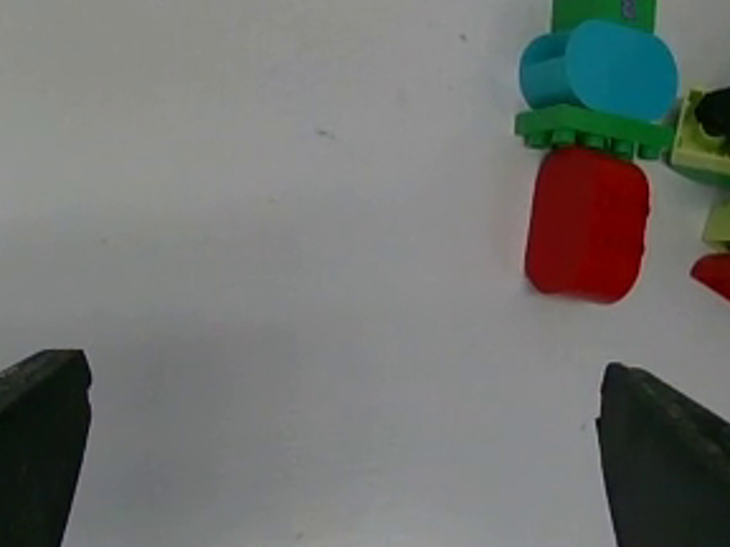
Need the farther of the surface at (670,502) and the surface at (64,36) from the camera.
surface at (64,36)
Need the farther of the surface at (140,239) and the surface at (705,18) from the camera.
surface at (705,18)
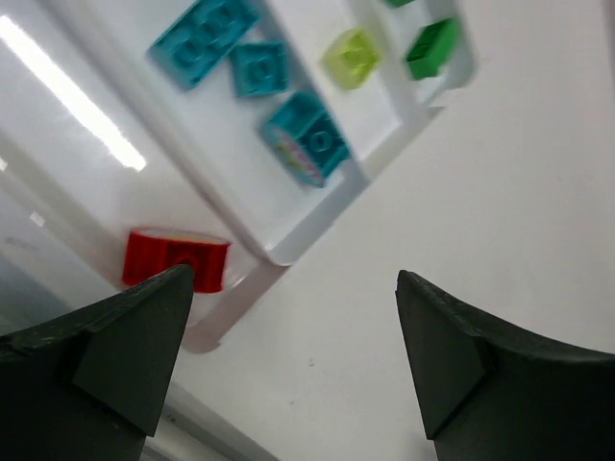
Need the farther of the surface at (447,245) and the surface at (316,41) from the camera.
surface at (447,245)
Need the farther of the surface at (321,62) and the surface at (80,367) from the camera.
surface at (321,62)
